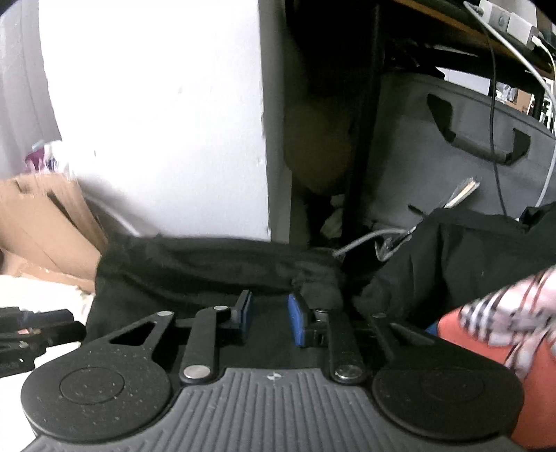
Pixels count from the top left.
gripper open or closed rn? open
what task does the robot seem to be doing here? handling dark fabric, maybe folding it
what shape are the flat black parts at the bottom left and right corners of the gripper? They're rounded, with a circular disc shape on each.
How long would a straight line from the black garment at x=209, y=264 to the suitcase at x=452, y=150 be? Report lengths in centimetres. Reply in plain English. Taking depth into account, the black garment at x=209, y=264 and the suitcase at x=452, y=150 are 33.1 cm apart.
